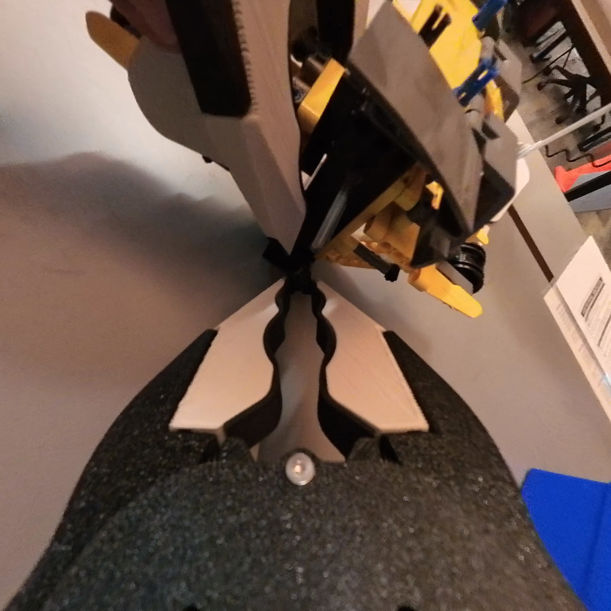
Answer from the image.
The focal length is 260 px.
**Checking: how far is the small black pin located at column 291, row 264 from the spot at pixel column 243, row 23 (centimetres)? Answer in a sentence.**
The distance from the small black pin located at column 291, row 264 to the spot at pixel column 243, row 23 is 11.0cm.

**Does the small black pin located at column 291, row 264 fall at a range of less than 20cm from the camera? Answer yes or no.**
yes

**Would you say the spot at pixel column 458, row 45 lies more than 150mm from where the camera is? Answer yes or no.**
no

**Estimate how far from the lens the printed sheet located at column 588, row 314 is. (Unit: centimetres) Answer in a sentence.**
The distance between the lens and the printed sheet located at column 588, row 314 is 34.6cm.

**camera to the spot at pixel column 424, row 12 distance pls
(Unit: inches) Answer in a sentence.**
The range from the camera to the spot at pixel column 424, row 12 is 3.1in.

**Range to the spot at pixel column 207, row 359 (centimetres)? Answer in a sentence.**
The range from the camera to the spot at pixel column 207, row 359 is 8.3cm.

